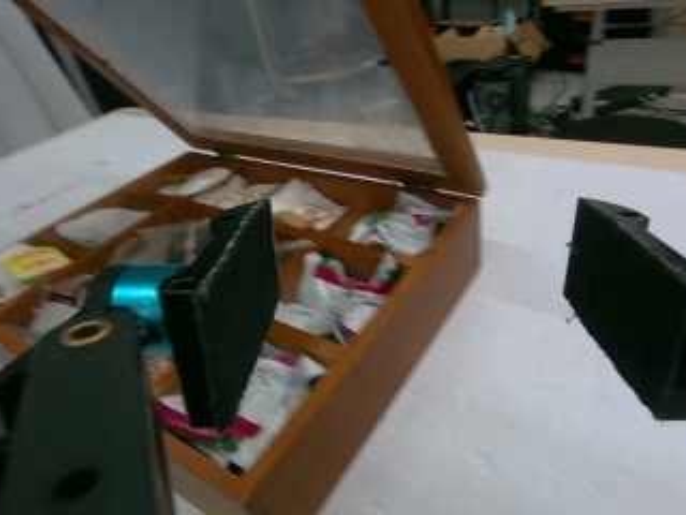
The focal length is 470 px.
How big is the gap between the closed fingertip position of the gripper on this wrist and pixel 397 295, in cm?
9.6

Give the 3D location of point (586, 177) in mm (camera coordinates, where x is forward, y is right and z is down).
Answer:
(353, 194, -64)

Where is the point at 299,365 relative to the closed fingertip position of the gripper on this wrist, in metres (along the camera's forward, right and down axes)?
(0.080, -0.037, 0.036)

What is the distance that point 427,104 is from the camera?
212 mm

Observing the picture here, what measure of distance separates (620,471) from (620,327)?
0.127 metres

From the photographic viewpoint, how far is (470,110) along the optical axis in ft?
5.717

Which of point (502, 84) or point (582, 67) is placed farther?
point (582, 67)

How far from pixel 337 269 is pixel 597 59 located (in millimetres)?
1676

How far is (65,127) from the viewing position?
6.011 ft

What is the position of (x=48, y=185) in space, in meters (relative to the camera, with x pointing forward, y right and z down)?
(0.538, -0.321, -0.079)

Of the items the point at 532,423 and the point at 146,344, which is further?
the point at 532,423

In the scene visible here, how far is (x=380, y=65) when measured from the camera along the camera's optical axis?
0.210m

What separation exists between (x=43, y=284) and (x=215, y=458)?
0.163 meters

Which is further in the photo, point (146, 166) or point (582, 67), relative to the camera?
point (582, 67)

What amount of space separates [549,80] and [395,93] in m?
2.678

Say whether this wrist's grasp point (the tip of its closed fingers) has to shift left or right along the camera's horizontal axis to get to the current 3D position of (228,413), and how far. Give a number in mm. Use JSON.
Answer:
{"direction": "left", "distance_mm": 40}

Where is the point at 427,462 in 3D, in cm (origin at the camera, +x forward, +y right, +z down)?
(19.5, 3.6, 8.7)

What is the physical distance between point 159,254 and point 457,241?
0.174 meters

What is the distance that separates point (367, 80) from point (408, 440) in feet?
0.556

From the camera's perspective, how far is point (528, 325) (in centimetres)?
24.6

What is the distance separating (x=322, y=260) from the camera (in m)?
0.244

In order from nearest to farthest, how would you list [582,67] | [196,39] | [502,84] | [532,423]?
[532,423], [196,39], [502,84], [582,67]

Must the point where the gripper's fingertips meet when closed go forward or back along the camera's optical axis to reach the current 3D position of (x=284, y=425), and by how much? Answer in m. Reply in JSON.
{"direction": "forward", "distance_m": 0.052}

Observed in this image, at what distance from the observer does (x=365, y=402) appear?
0.199 m

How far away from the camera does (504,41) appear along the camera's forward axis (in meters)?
2.198

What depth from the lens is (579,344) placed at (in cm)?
22.8

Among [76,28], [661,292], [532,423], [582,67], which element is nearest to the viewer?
[661,292]
